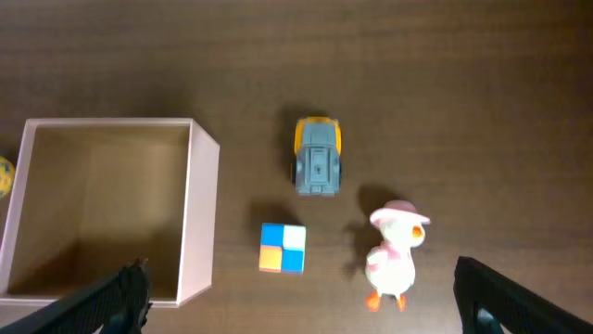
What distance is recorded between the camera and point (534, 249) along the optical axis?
1.248ft

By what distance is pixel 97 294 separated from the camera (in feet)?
0.23

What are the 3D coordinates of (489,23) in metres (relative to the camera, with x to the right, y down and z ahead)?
(0.297, -0.216, 0.451)

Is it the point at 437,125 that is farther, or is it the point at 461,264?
the point at 437,125

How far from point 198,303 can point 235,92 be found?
0.29 metres

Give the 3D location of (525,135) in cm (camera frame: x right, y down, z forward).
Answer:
(32.2, -4.2, 41.3)

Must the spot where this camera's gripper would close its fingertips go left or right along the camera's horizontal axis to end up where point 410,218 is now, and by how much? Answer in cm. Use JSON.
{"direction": "right", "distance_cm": 13.3}

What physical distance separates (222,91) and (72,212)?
0.26 m

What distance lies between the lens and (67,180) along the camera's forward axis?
1.235 ft

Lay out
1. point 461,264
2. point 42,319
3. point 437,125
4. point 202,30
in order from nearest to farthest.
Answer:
1. point 42,319
2. point 461,264
3. point 437,125
4. point 202,30

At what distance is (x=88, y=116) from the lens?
43.8cm

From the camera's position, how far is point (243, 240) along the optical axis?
393 millimetres

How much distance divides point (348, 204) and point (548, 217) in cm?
26.0

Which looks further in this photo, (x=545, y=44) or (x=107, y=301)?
(x=545, y=44)

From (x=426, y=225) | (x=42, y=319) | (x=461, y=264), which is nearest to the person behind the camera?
(x=42, y=319)

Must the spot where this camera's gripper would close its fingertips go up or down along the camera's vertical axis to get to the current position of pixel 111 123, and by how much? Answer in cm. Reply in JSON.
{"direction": "up", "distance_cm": 8.1}

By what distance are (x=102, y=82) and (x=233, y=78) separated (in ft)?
0.66

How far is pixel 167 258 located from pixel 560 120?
0.57 metres

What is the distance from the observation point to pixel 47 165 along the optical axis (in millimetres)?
345

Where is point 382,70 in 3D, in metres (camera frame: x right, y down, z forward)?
(0.129, -0.139, 0.439)

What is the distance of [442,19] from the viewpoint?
17.90 inches

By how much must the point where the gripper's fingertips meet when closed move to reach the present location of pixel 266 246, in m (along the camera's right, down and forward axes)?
(-0.031, 0.057, 0.248)

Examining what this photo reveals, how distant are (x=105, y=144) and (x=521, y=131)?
1.892ft

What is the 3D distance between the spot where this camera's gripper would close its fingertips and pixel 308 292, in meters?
0.31

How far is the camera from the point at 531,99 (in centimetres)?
42.4

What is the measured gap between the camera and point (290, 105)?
1.418 ft

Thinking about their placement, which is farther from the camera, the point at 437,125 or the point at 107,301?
the point at 437,125
